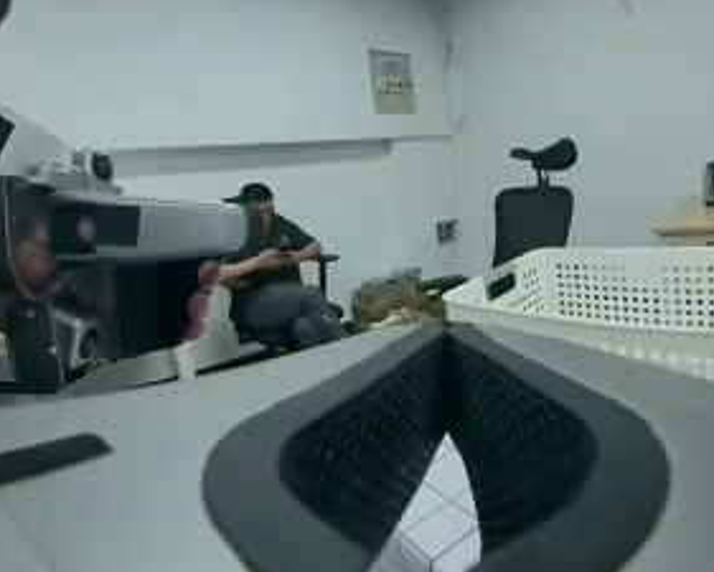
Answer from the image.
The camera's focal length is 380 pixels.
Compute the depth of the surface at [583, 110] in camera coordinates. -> approximately 7.4 feet
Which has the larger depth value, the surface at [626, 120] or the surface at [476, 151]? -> the surface at [476, 151]
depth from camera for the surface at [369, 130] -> approximately 9.9 feet
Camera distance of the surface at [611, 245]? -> approximately 8.0 feet
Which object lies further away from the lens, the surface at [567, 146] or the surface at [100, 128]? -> the surface at [100, 128]
